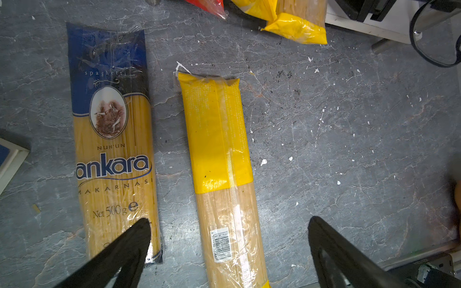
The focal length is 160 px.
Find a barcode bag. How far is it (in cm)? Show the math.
Position in the image: (216, 134)
Edge pixels: (194, 185), (252, 176)
Span in the image = sqrt((252 - 194)^2 + (185 - 176)^2) = 59 px
True span: about 8.1 cm
Depth = focal length * true span / span in the image = 160 * 8.1 / 59 = 22.0 cm
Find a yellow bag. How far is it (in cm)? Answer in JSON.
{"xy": [298, 23], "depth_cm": 19.5}
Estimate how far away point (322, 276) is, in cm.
8.4
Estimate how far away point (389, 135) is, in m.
0.35
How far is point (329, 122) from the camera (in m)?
0.31
